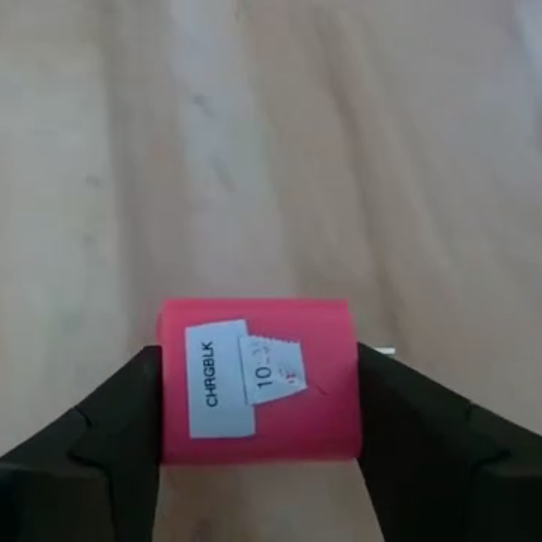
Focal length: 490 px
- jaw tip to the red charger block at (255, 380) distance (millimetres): 19
